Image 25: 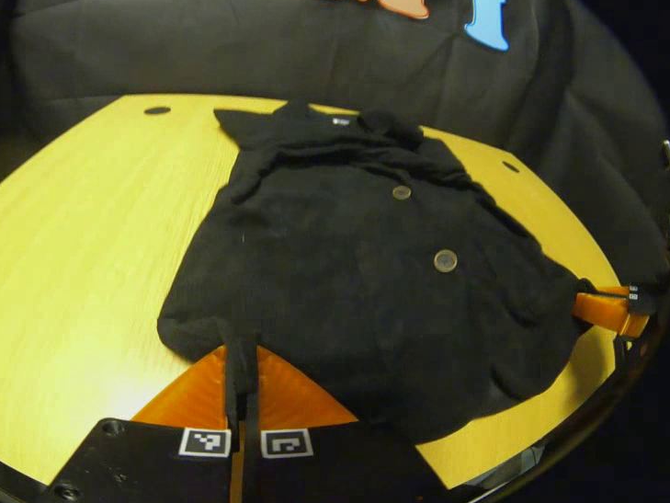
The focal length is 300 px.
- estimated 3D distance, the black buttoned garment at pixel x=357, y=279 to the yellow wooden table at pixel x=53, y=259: 0.239 meters
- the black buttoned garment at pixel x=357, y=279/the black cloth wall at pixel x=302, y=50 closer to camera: The black buttoned garment
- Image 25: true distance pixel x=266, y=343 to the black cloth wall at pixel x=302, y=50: 0.658 meters
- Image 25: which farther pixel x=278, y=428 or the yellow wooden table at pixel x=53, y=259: The yellow wooden table at pixel x=53, y=259
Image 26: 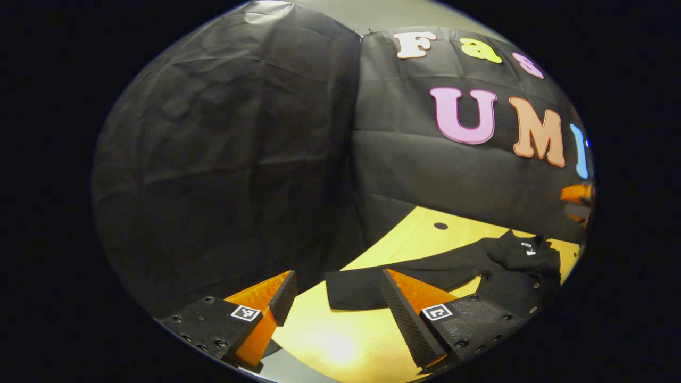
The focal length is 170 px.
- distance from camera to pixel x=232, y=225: 0.390 meters
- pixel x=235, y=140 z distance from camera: 0.355 meters
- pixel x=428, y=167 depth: 0.667 meters
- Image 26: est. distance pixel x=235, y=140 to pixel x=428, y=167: 0.730 meters
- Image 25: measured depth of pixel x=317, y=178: 0.299 meters
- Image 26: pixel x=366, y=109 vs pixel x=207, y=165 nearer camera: Pixel x=207, y=165
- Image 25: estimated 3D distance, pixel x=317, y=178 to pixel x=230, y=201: 0.104 meters
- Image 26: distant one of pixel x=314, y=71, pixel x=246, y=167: Pixel x=314, y=71
